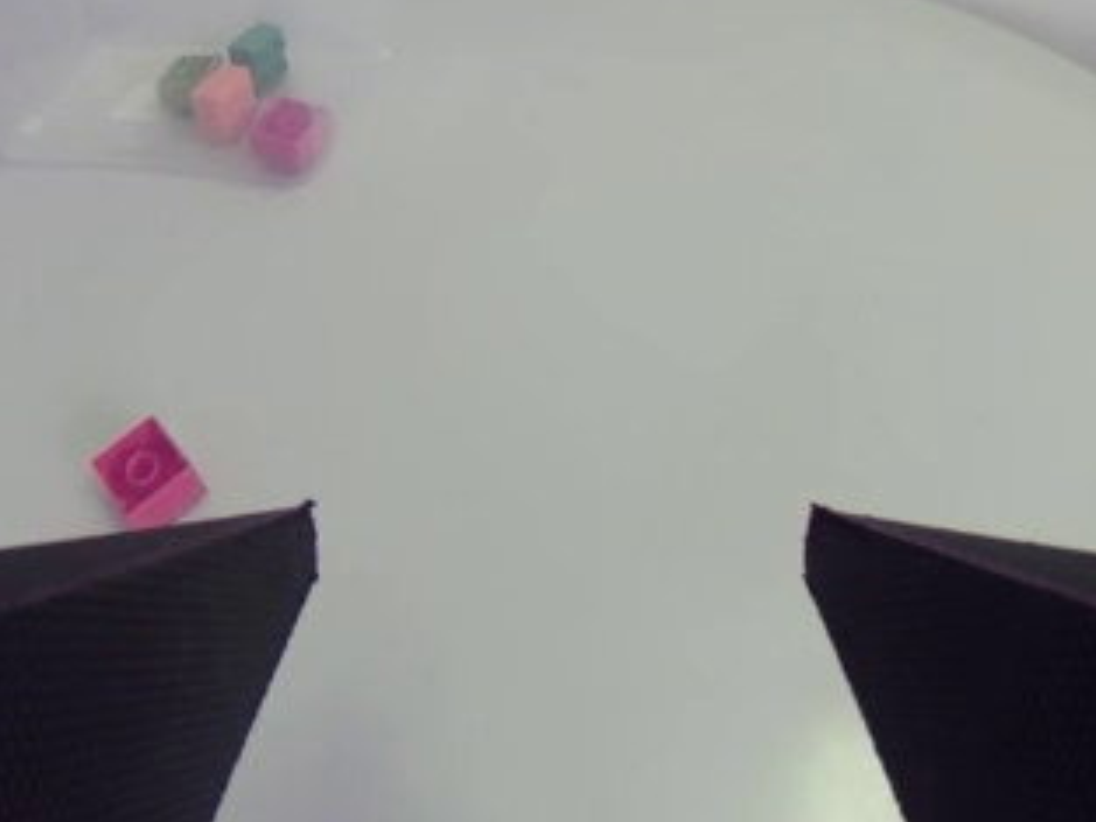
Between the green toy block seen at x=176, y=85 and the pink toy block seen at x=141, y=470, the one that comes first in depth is the pink toy block.
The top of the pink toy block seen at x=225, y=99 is 6.4 centimetres above the work surface.
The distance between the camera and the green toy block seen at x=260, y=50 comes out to 33.1 centimetres.
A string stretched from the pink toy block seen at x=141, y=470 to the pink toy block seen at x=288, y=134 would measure 19.0 centimetres.
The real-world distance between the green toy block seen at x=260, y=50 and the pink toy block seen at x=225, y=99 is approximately 3.9 centimetres.
